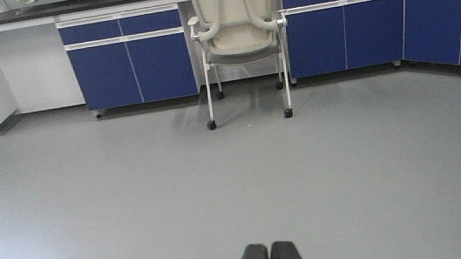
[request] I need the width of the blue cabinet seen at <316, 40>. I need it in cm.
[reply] 37.1 centimeters
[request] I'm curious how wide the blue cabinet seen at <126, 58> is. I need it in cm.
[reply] 74.4 centimeters
